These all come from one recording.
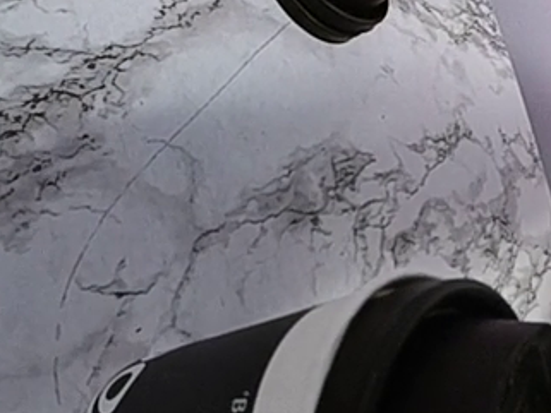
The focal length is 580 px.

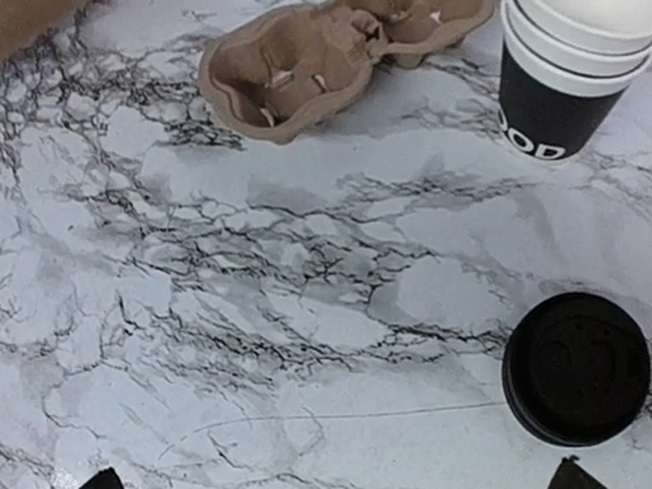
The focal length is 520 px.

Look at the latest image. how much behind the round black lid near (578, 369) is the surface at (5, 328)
8.6 cm
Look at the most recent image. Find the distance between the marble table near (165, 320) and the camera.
32.4 cm
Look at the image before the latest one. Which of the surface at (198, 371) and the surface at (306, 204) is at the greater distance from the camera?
the surface at (306, 204)
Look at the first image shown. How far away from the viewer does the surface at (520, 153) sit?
48.9 cm
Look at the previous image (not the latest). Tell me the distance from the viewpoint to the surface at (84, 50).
19.8 cm
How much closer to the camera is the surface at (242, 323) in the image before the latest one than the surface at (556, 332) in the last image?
4.3 cm
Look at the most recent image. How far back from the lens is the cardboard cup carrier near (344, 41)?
33.1 cm
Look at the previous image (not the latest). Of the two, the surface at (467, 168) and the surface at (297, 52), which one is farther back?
the surface at (467, 168)
